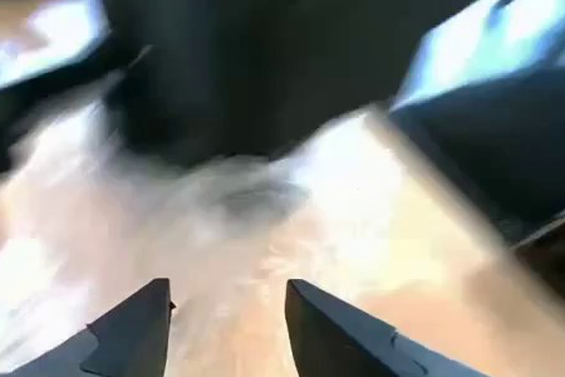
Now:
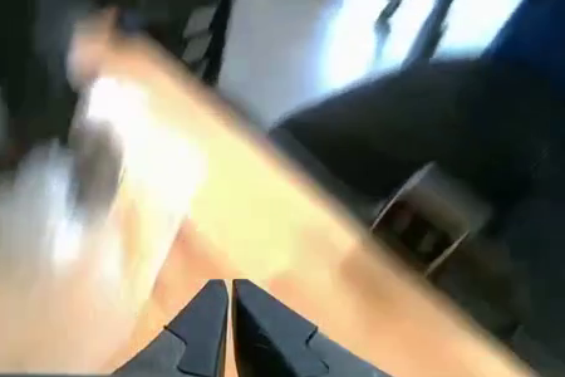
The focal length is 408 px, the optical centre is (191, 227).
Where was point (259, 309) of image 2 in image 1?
on the gripper
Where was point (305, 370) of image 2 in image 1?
on the gripper
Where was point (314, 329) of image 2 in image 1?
on the gripper
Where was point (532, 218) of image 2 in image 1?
out of view
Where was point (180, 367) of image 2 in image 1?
on the gripper
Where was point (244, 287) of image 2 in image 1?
on the gripper
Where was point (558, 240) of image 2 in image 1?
out of view
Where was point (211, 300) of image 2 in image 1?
on the gripper
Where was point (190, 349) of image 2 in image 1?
on the gripper
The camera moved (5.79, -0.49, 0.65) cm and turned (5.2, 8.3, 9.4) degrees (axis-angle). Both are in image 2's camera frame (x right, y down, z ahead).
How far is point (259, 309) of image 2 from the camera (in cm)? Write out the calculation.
In image 1: it moves with the camera, so can't triangulate
Depth ≈ 8.4 cm
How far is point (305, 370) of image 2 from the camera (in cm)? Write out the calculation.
In image 1: it moves with the camera, so can't triangulate
Depth ≈ 6.1 cm
